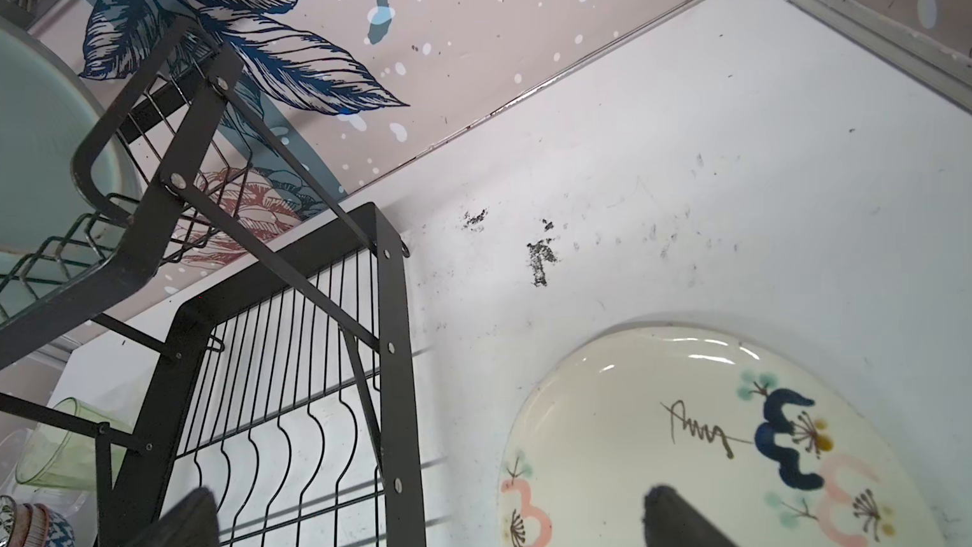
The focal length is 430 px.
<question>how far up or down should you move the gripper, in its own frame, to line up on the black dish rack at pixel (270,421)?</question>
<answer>down by 22.3 cm</answer>
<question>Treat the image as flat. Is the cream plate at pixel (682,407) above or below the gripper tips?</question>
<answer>above</answer>
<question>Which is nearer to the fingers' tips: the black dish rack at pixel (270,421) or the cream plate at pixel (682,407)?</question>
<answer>the cream plate</answer>
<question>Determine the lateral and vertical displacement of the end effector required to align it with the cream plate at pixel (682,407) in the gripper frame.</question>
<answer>right by 15.3 cm and down by 10.1 cm</answer>
